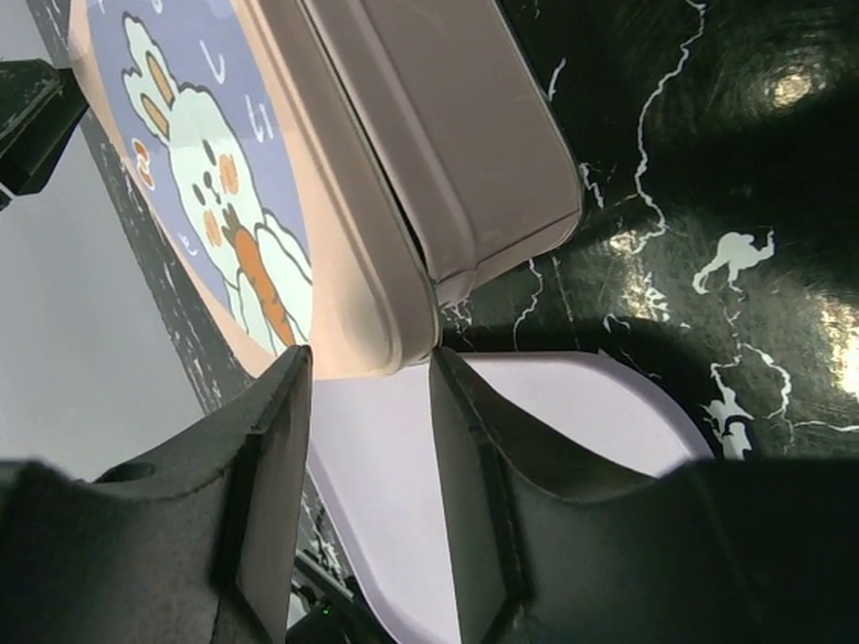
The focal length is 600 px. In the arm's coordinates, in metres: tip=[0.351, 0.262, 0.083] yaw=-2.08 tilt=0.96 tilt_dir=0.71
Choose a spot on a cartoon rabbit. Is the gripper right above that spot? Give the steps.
Cartoon rabbit: pixel (260, 261)
Spot straight below the gripper: (374, 359)
Error right in the picture ≈ -0.067 m
Error up in the picture ≈ -0.004 m
Picture right, in the arm's axes = (cos(yaw), sin(yaw)) = (cos(-2.08), sin(-2.08)) = (-0.487, -0.873)
Picture up, in the arm's axes = (-sin(yaw), cos(yaw)) = (0.873, -0.487)
Move = error right * picture right + error up * picture up = -0.067 * (-0.487, -0.873) + (-0.004) * (0.873, -0.487) = (0.029, 0.060) m
Target = tip + move = (0.351, 0.262) + (0.029, 0.060) = (0.380, 0.322) m
Distance to move = sqrt(0.029^2 + 0.060^2) = 0.067 m
Lined up (within 0.02 m)? 0.067 >= 0.02, so no
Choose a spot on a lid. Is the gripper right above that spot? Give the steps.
Lid: pixel (196, 49)
Spot straight below the gripper: (374, 359)
Error right in the picture ≈ -0.084 m
Error up in the picture ≈ 0.061 m
Picture right, in the arm's axes = (cos(yaw), sin(yaw)) = (cos(-2.08), sin(-2.08)) = (-0.487, -0.873)
Picture up, in the arm's axes = (-sin(yaw), cos(yaw)) = (0.873, -0.487)
Move = error right * picture right + error up * picture up = -0.084 * (-0.487, -0.873) + 0.061 * (0.873, -0.487) = (0.094, 0.044) m
Target = tip + move = (0.351, 0.262) + (0.094, 0.044) = (0.445, 0.306) m
Distance to move = sqrt(0.094^2 + 0.044^2) = 0.104 m
Lined up (within 0.02 m)? 0.104 >= 0.02, so no
